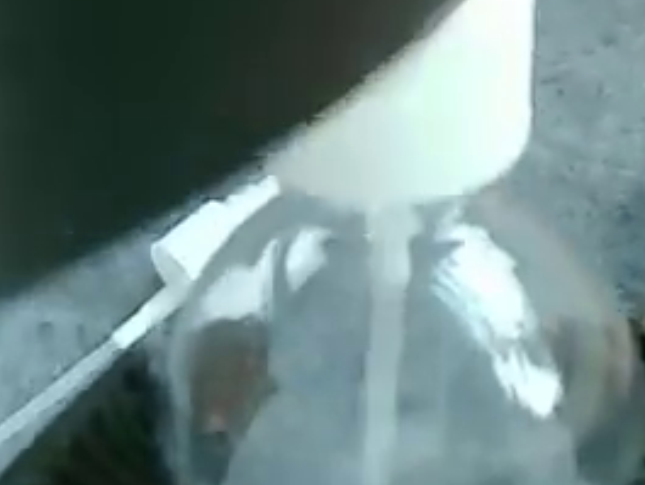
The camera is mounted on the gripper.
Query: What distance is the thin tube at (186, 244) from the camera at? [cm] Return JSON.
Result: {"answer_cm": 23.6}
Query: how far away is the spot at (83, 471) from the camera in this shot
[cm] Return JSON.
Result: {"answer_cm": 9.8}
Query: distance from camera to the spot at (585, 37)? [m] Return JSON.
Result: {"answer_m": 0.277}
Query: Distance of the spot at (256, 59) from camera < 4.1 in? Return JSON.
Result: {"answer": true}
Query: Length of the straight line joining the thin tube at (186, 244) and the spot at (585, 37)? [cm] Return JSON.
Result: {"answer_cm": 11.7}
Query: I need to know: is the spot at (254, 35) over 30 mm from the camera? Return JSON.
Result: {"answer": true}
